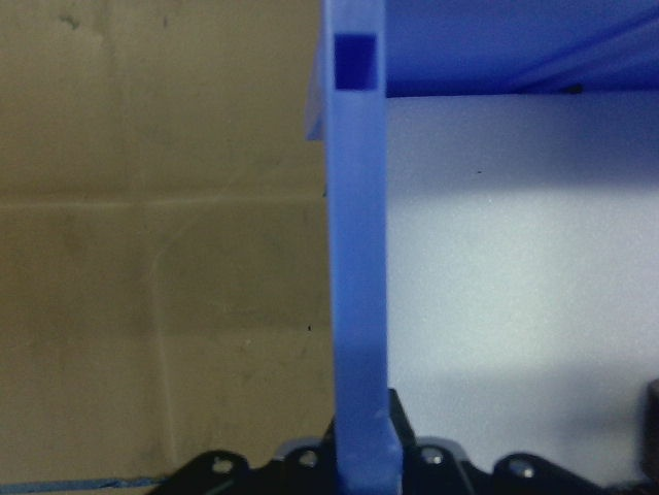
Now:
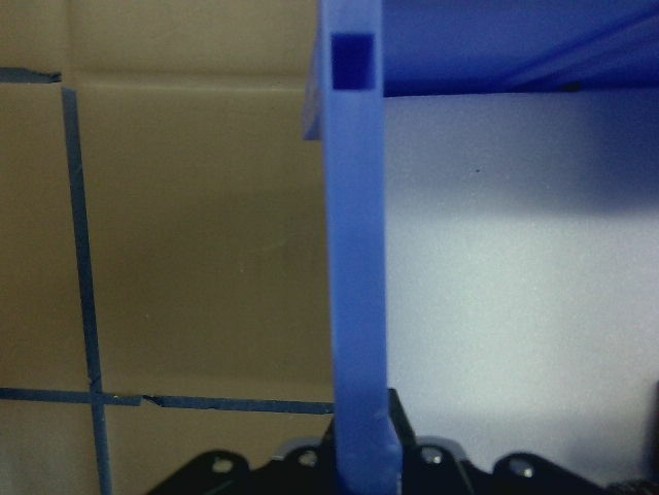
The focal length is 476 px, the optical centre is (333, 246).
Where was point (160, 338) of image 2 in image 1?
out of view
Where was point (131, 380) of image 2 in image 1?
out of view
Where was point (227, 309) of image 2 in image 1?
out of view
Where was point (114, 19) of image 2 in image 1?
out of view
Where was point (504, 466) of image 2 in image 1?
on the gripper
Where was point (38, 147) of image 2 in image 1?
out of view
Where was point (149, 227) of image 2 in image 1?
out of view
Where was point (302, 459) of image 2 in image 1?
on the gripper
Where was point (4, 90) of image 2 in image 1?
out of view
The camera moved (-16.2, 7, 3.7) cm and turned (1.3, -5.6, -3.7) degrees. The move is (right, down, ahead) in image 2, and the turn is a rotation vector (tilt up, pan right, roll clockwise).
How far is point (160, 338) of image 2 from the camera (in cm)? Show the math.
Same point in image 1: out of view, so can't triangulate
Estimated depth ≈ 35.6 cm
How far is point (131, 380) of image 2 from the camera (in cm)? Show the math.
Same point in image 1: out of view, so can't triangulate
Estimated depth ≈ 36.4 cm
